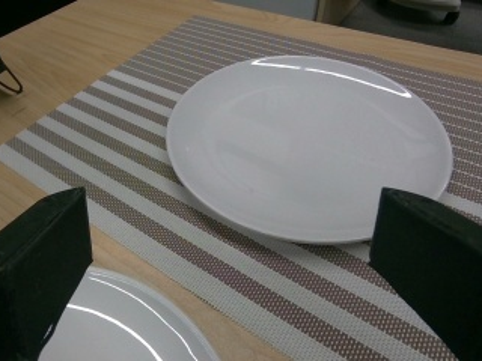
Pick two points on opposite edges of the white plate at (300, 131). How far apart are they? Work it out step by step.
Physical span ≈ 19.4 cm
Edges: (167, 150), (451, 150)
Span in the image = 451 − 167 = 284 px
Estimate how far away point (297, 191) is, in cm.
22.3
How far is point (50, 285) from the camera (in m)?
0.069
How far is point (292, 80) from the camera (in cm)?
29.9
